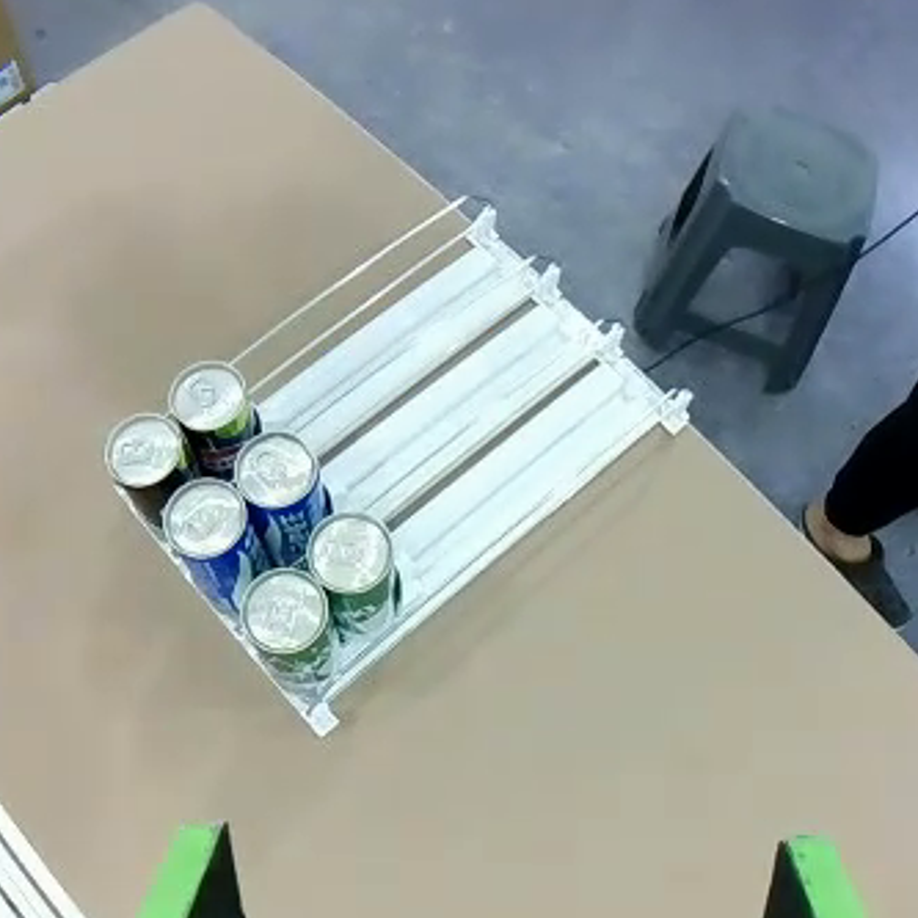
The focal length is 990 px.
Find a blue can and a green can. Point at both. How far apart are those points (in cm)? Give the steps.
Blue can: pixel (277, 470), depth ≈ 59.8 cm
Green can: pixel (351, 555), depth ≈ 58.6 cm
Gap in the image plane ≈ 7.2 cm
Depth gap = 59.8 − 58.6 = 1.2 cm
Total distance = √(gap in the image plane² + depth gap²) = √(7.2² + 1.2²) = 7.3 cm
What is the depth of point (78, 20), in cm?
192.0
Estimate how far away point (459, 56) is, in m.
1.962
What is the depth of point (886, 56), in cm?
209.3
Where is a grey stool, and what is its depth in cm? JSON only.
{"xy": [784, 183], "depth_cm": 143.7}
